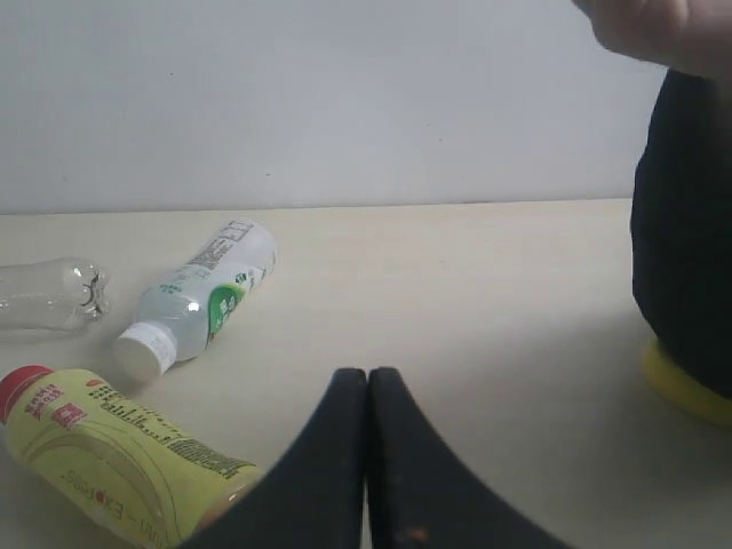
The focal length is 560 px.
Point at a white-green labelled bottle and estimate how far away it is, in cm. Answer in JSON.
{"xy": [200, 297], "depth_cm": 43.7}
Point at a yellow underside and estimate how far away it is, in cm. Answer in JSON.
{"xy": [689, 390], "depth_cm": 38.4}
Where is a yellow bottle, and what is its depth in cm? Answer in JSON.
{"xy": [102, 463], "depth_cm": 29.3}
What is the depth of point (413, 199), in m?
0.712
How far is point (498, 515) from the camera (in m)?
0.068
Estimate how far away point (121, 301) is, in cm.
53.2
